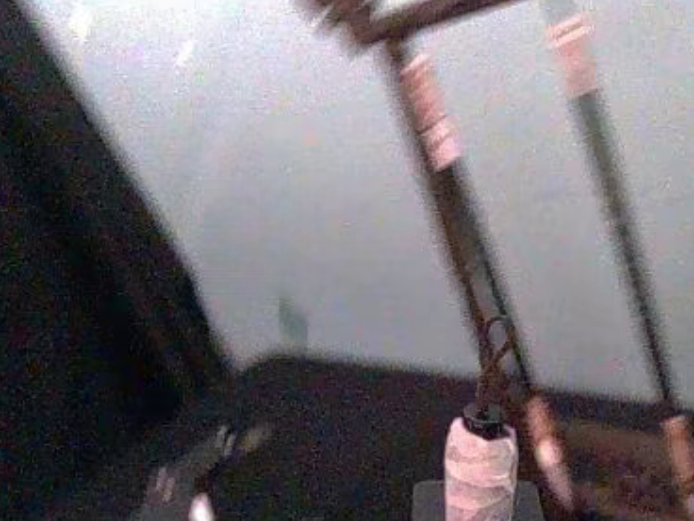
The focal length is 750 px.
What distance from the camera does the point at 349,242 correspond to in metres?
0.744

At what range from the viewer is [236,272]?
0.944 m

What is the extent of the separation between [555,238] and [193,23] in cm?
41.7

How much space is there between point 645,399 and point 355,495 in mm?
249

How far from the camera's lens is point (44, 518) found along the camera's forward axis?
84.3 centimetres

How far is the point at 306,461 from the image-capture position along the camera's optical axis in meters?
0.695

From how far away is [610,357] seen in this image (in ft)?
1.874

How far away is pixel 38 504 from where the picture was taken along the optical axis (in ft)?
3.141

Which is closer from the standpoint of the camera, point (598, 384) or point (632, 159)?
point (632, 159)

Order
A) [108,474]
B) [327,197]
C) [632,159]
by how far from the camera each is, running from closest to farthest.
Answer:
[632,159] → [327,197] → [108,474]

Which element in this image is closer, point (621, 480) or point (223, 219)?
point (621, 480)

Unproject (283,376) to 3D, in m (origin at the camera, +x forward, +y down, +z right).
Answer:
(0.889, 0.137, -0.072)

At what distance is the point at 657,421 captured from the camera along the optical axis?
1.736 ft

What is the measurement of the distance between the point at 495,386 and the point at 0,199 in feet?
2.414

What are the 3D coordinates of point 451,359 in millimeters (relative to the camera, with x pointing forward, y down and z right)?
(723, 97, 103)

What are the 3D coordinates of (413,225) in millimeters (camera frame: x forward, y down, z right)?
(664, -31, 61)

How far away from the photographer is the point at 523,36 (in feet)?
1.585

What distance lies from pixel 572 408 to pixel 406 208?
0.734ft

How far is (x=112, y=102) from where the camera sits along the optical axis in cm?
93.9

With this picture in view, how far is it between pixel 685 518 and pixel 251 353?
74.4 centimetres

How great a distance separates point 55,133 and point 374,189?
18.93 inches

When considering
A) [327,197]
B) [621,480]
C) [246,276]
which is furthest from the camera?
[246,276]
